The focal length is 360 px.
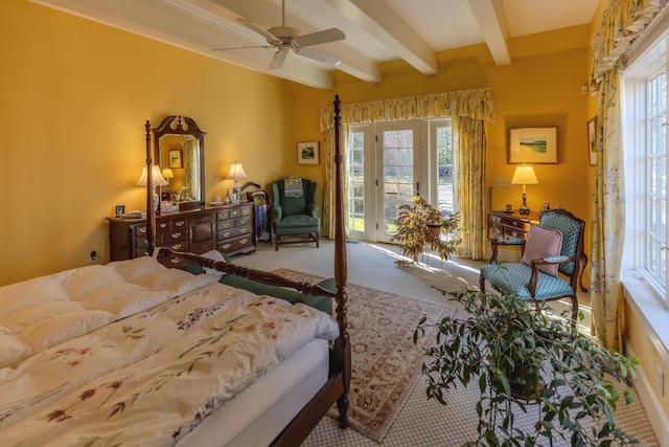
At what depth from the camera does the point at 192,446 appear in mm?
1124

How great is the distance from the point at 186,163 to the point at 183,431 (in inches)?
181

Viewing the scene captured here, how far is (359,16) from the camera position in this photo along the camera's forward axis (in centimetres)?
328

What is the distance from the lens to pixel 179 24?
3.74m

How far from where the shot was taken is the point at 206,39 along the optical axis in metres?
4.02

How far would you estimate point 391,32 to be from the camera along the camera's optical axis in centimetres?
374

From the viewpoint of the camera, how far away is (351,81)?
6145 mm

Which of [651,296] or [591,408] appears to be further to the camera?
[651,296]

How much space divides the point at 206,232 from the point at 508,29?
15.3ft

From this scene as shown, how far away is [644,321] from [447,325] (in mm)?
1411

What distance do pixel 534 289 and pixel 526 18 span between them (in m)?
3.09

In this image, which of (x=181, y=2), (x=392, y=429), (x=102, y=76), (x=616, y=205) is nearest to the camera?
(x=392, y=429)

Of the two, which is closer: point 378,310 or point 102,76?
point 378,310

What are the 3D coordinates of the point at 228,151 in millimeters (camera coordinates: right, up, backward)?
(-1727, 1174, -5801)

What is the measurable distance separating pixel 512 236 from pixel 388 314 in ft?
6.33

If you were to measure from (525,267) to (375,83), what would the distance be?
155 inches

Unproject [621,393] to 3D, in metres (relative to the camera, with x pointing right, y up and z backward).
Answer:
(1.78, -1.05, -2.21)

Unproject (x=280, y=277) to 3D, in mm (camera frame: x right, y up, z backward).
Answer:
(-302, -305, -2002)

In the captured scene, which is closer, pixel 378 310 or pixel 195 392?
pixel 195 392

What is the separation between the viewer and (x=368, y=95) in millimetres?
6012

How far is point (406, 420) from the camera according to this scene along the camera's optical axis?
199cm

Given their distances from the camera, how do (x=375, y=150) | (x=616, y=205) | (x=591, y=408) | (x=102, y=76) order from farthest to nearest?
(x=375, y=150) > (x=102, y=76) > (x=616, y=205) > (x=591, y=408)

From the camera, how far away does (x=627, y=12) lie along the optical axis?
203cm
